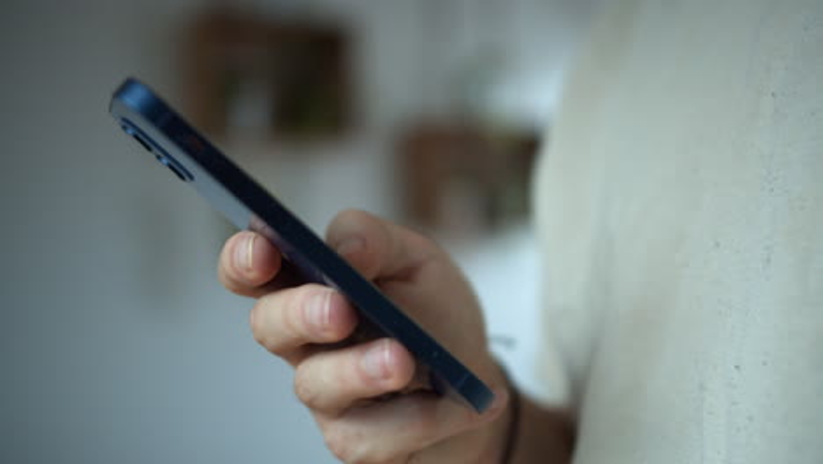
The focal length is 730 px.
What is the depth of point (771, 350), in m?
0.237
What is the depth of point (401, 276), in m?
0.314
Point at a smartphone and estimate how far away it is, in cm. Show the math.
Pixel: (282, 231)
Edges: (116, 90), (489, 403)
Size in pixels = sqrt((489 - 116)^2 + (403 - 90)^2) = 487 px
True size ≈ 14.3 cm
Depth = focal length * true size / size in pixels = 730 * 14.3 / 487 = 21.4 cm
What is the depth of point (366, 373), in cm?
23.5
